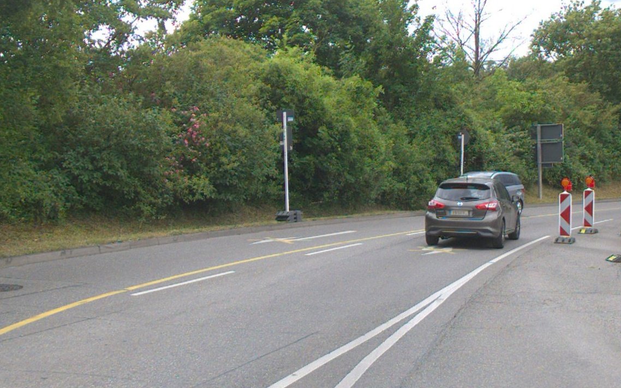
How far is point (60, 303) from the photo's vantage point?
11078mm

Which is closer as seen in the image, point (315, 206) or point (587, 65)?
point (315, 206)

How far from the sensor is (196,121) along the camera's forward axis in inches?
904

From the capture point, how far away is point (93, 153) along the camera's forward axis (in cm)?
2042

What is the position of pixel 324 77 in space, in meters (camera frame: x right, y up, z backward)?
(0.54, 4.22, -33.44)

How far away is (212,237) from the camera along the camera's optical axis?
2093cm

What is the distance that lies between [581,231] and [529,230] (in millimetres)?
1504

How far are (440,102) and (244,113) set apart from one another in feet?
55.7

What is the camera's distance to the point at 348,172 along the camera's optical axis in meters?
29.5

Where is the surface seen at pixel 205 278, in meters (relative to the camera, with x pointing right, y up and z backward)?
(-1.61, -1.23, -13.78)

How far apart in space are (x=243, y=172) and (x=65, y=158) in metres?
5.09

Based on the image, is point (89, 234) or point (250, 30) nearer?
point (89, 234)

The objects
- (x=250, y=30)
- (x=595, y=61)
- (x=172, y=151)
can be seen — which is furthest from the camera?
(x=595, y=61)

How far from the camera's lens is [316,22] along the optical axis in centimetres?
3620

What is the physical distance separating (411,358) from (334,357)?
26.5 inches

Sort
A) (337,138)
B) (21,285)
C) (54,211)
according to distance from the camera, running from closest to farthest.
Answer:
1. (21,285)
2. (54,211)
3. (337,138)

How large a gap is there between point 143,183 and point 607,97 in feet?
133

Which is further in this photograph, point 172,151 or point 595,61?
point 595,61

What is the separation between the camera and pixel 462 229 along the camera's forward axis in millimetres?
19129

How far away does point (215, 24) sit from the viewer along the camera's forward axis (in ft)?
119

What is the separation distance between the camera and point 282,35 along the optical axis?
39303mm

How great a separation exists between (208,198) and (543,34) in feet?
129

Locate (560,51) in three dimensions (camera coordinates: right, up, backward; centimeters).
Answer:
(1628, 885, -5655)
